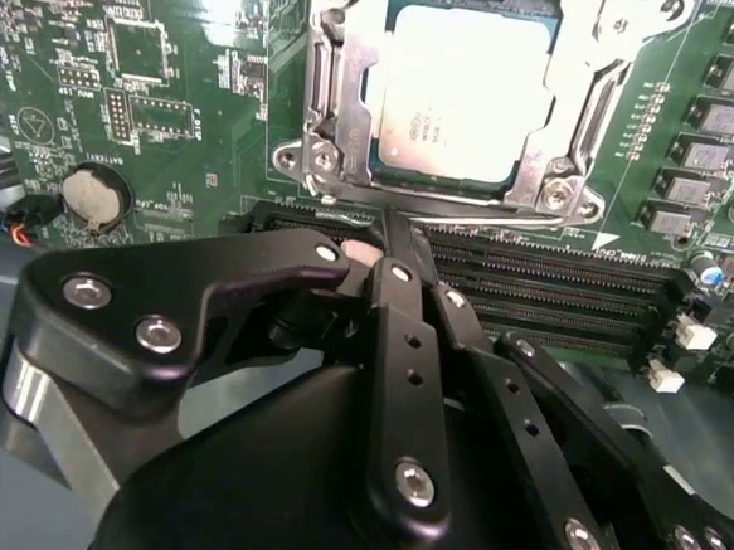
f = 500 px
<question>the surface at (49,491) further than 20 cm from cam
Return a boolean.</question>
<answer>False</answer>
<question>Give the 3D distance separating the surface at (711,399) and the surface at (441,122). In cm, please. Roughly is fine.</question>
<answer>About 15 cm.</answer>
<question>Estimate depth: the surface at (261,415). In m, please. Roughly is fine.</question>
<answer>About 0.07 m.</answer>
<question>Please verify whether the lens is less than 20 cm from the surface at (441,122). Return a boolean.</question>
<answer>True</answer>
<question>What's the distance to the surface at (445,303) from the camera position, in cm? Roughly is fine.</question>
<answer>About 12 cm.</answer>
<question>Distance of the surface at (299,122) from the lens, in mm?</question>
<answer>About 150 mm.</answer>
